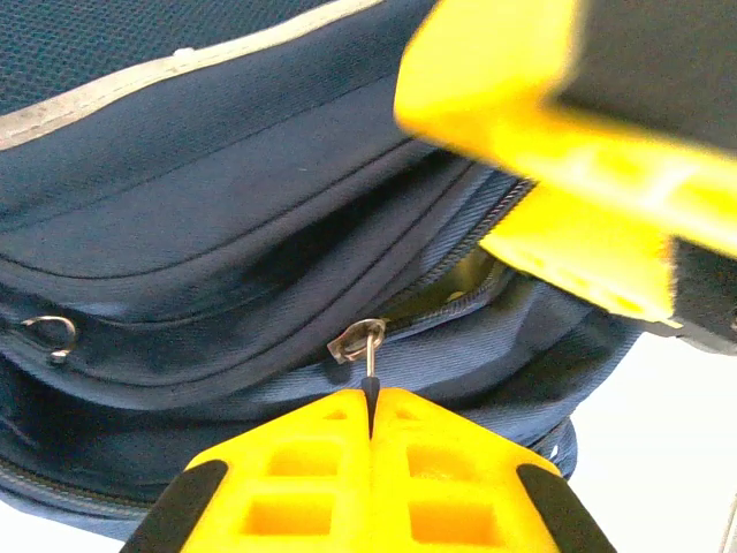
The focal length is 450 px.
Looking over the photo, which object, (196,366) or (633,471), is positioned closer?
(196,366)

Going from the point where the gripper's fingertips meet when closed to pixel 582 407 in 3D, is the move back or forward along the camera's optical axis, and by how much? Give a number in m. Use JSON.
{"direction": "forward", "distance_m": 0.146}

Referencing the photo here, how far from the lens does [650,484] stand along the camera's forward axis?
243mm

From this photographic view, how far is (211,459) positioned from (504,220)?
8.2 cm

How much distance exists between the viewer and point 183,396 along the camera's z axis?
11.2 cm

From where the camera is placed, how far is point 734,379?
300mm

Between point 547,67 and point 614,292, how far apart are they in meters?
0.069

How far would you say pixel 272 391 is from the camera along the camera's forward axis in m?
0.122

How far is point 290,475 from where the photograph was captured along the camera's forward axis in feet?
0.241

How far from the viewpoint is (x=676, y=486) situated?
0.250 metres

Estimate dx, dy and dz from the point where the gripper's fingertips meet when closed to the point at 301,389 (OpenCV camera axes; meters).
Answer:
(-0.019, 0.002, 0.027)

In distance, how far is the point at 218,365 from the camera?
11.2cm

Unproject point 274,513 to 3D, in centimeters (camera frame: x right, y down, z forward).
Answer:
(-1.2, 3.2, 6.0)

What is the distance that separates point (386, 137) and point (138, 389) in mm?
87

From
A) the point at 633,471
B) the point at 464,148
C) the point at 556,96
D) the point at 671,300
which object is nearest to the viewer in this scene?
the point at 556,96

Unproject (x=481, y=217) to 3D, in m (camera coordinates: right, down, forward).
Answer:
(0.028, -0.014, 0.109)

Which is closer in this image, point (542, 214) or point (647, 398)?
point (542, 214)

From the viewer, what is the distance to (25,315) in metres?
0.103

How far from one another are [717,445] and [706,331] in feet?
0.822

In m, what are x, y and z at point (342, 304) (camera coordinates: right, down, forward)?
(-0.006, 0.008, 0.112)

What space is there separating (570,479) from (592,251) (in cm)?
17.0

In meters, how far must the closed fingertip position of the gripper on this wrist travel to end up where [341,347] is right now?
0.026

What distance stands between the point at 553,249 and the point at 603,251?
0.011 m

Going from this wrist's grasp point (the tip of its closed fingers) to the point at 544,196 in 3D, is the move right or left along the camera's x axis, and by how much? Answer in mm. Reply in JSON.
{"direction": "right", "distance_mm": 42}

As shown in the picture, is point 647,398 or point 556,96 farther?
point 647,398

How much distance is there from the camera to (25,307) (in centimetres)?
10.3

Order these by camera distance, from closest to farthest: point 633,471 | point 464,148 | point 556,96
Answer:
point 556,96 → point 464,148 → point 633,471
